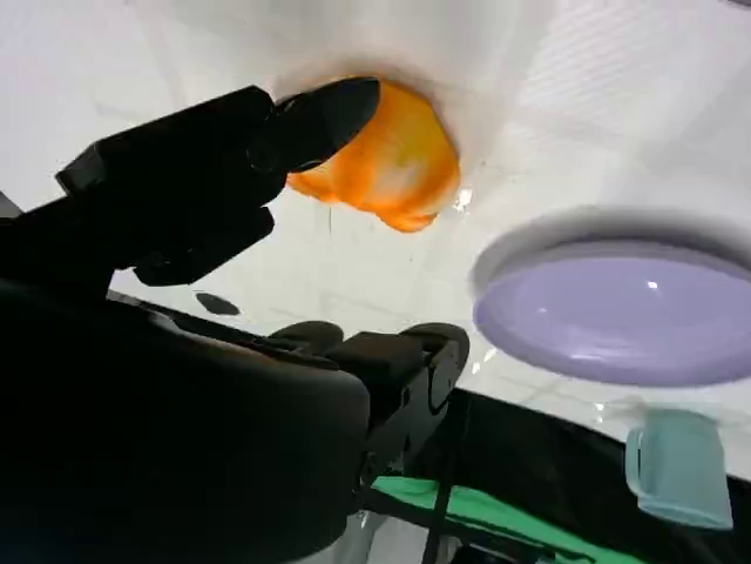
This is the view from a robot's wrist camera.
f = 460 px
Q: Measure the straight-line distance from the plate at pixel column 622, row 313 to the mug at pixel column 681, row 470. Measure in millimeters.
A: Best guess: 222mm.
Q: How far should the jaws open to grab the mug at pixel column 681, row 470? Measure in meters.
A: Maybe 0.090m.
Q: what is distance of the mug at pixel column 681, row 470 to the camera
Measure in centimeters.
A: Around 43.8cm.
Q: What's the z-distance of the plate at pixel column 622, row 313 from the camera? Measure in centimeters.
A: It's 33.3cm away.
